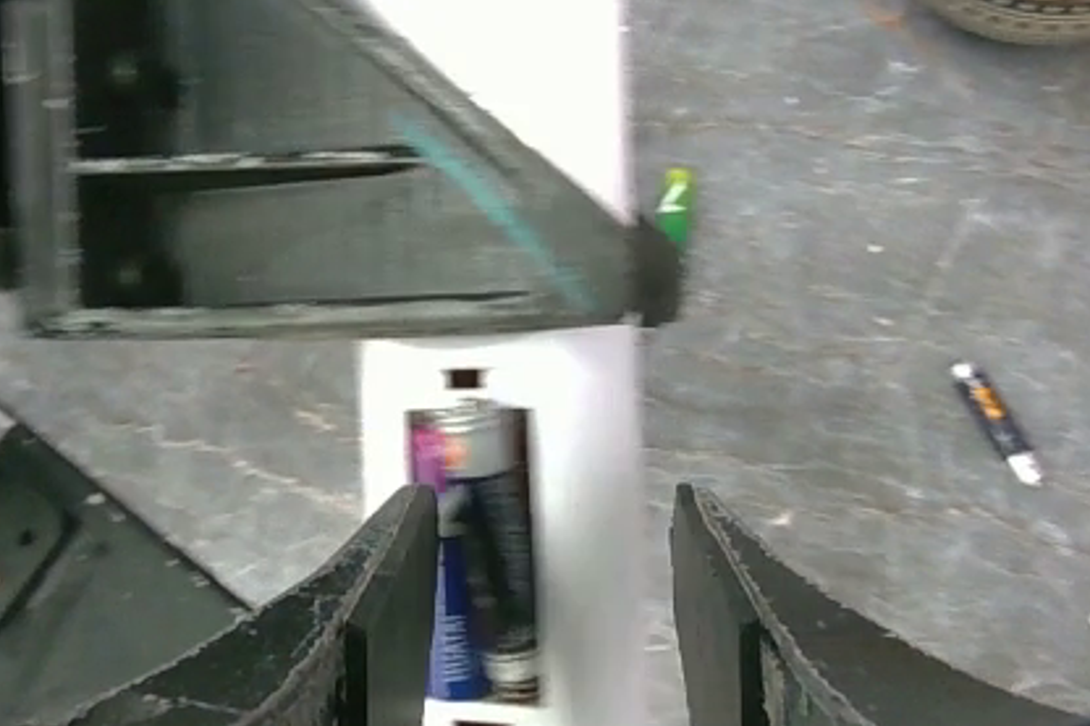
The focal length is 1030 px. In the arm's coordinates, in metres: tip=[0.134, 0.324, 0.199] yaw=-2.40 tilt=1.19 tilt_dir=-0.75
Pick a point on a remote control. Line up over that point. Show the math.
Remote control: at (577, 543)
Going straight down, the gripper lands at: (555, 518)
Error right in the image ≈ 0.003 m
Error up in the image ≈ -0.003 m
Image right, in the arm's axes = (cos(yaw), sin(yaw)) = (cos(-2.40), sin(-2.40)) = (-0.737, -0.675)
Image up, in the arm's axes = (-sin(yaw), cos(yaw)) = (0.675, -0.737)
Move = error right × image right + error up × image up = 0.003 × (-0.737, -0.675) + (-0.003) × (0.675, -0.737) = (-0.004, 0.000) m
New position = tip + move = (0.134, 0.324) + (-0.004, 0.000) = (0.130, 0.324) m
Distance to move = √((-0.004)² + 0.000²) = 0.004 m
Already lined up (within 0.02 m)? 0.004 < 0.02, so yes
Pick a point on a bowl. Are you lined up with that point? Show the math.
Bowl: at (991, 9)
Going straight down, the gripper lands at: (555, 518)
Error right in the image ≈ 0.109 m
Error up in the image ≈ 0.172 m
Image right, in the arm's axes = (cos(yaw), sin(yaw)) = (cos(-2.40), sin(-2.40)) = (-0.737, -0.675)
Image up, in the arm's axes = (-sin(yaw), cos(yaw)) = (0.675, -0.737)
Move = error right × image right + error up × image up = 0.109 × (-0.737, -0.675) + 0.172 × (0.675, -0.737) = (0.036, -0.200) m
New position = tip + move = (0.134, 0.324) + (0.036, -0.200) = (0.170, 0.124) m
Distance to move = √(0.036² + (-0.200)²) = 0.203 m
Lined up (within 0.02 m)? 0.203 ≥ 0.02, so no
